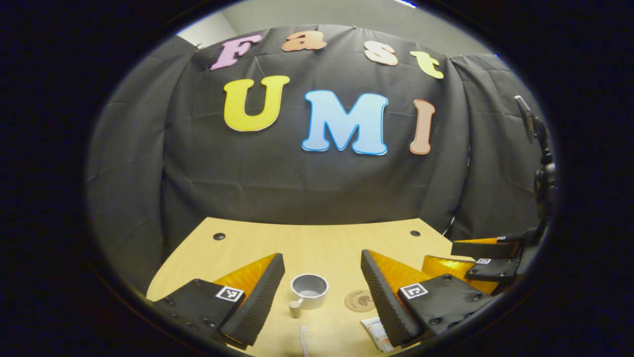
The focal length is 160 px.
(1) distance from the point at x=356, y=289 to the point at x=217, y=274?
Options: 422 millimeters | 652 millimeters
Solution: 422 millimeters
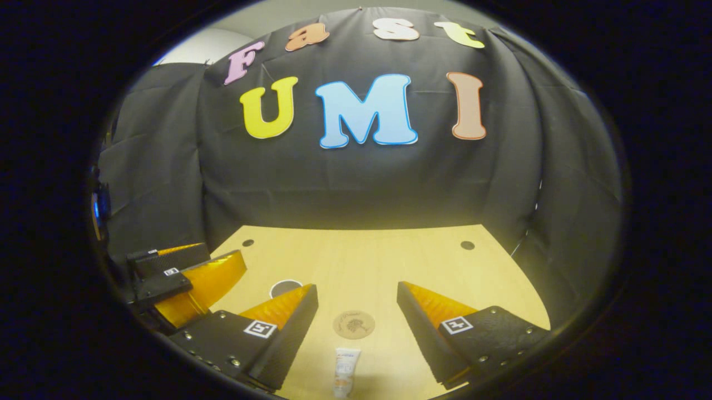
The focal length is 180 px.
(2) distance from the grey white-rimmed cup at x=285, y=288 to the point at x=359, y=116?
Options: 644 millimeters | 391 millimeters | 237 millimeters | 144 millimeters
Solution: 644 millimeters
